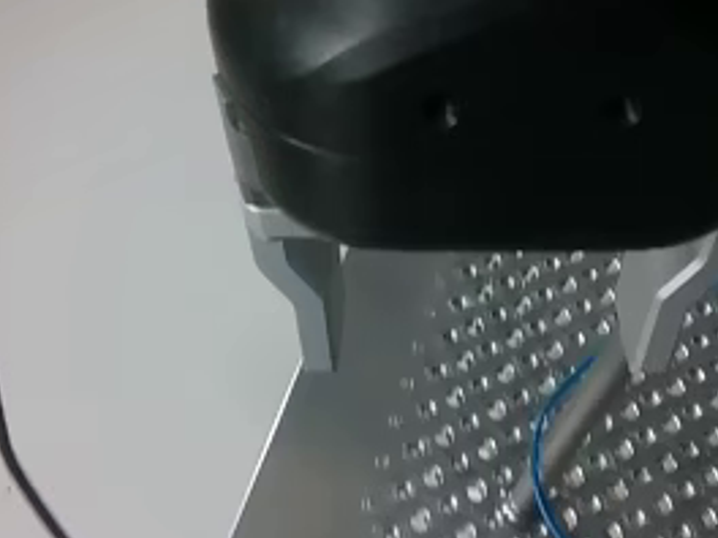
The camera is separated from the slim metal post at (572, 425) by 10.7 in.
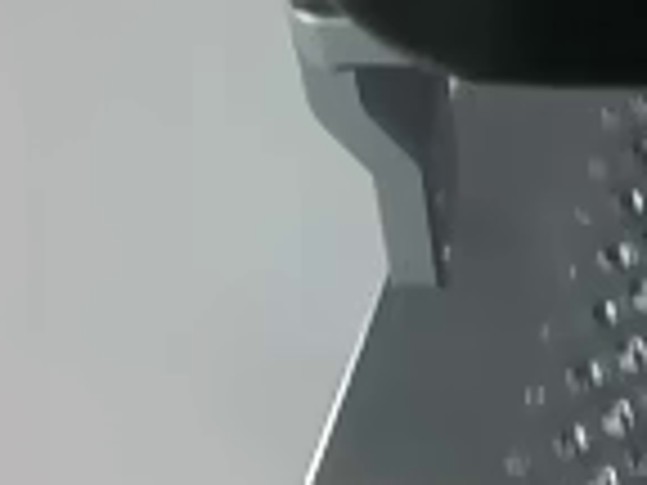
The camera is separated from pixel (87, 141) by 16.5 in.
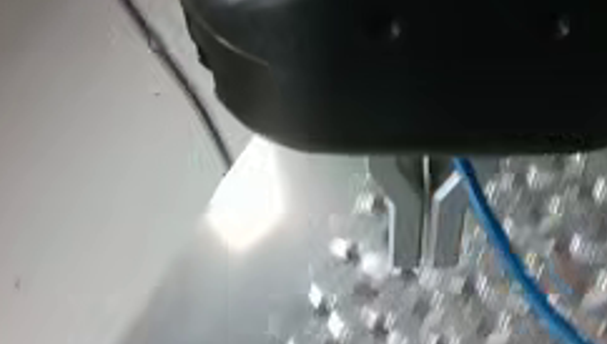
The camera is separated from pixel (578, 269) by 7.9 in.
